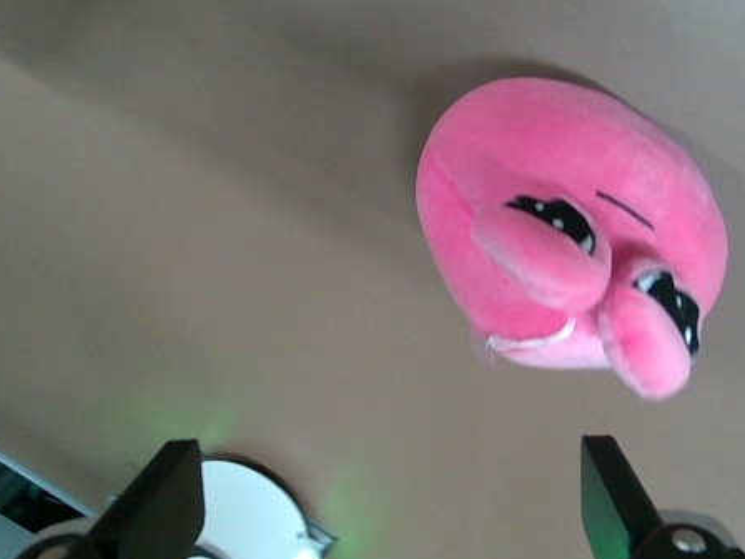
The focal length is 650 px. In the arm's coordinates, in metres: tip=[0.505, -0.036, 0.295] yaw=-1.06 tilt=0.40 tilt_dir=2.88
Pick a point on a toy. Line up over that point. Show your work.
Toy: at (571, 237)
Spot straight below the gripper: (486, 249)
Error right in the picture: about 0.034 m
Error up in the picture: about 0.005 m
Picture right, in the arm's axes = (cos(yaw), sin(yaw)) = (cos(-1.06), sin(-1.06)) = (0.489, -0.872)
Picture up, in the arm's axes = (-sin(yaw), cos(yaw)) = (0.872, 0.489)
Move = error right * picture right + error up * picture up = 0.034 * (0.489, -0.872) + 0.005 * (0.872, 0.489) = (0.021, -0.027) m
New position = tip + move = (0.505, -0.036) + (0.021, -0.027) = (0.526, -0.063) m
Length of the move = sqrt(0.021^2 + (-0.027)^2) = 0.034 m
Lined up before moving (within 0.02 m)? 0.034 >= 0.02, so no
